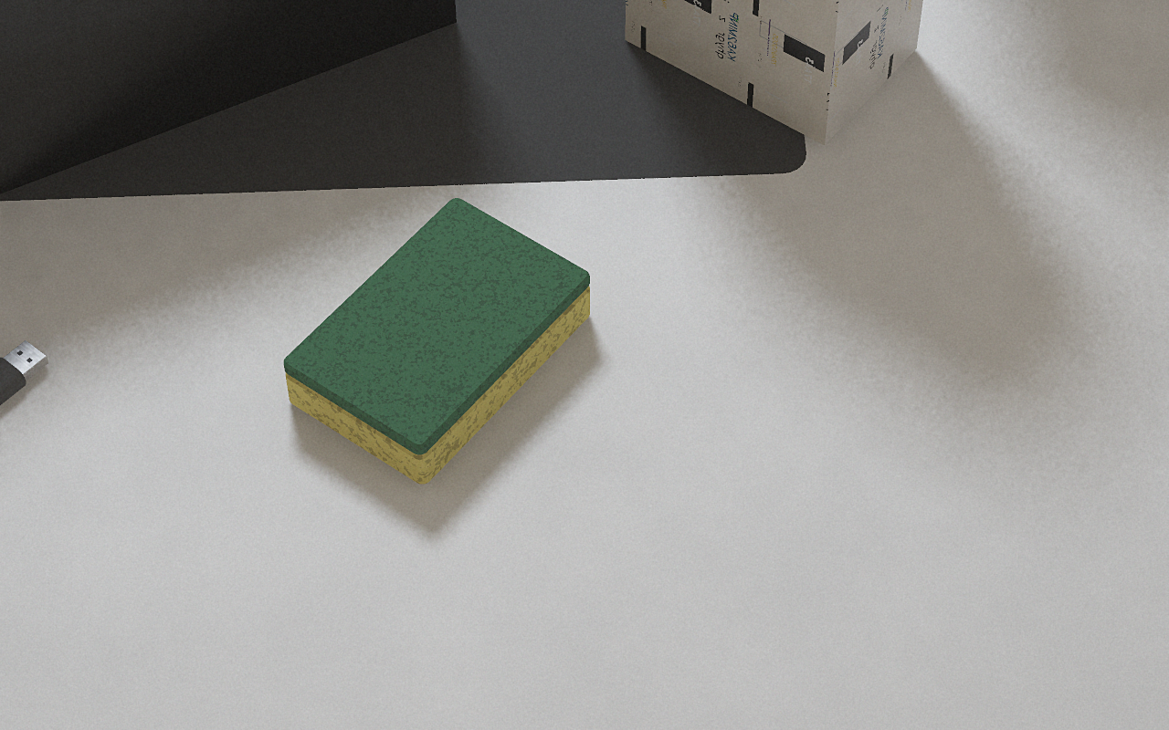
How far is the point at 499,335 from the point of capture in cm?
94.5

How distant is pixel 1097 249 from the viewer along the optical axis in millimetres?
1002

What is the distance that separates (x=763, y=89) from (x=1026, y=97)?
0.11m

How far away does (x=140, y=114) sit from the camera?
40.51 inches

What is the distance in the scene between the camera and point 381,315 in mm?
951

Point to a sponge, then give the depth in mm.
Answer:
(437, 339), 944 mm

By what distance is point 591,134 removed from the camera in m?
1.04

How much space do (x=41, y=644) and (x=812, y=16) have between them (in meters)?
0.37

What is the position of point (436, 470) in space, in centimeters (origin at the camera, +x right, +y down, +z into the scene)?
(-5.4, 3.8, 93.3)

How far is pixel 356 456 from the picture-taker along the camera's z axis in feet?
3.09

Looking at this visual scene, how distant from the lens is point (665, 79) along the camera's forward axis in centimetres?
105.9

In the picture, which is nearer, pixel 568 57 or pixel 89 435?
pixel 89 435

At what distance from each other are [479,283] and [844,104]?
176 mm

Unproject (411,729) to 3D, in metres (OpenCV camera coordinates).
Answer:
(-0.059, 0.124, 0.872)

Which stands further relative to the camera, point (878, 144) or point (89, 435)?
point (878, 144)

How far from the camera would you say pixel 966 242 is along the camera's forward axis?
100.4 cm

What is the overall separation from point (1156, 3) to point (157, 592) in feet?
1.60

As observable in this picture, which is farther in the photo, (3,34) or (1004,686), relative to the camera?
(3,34)
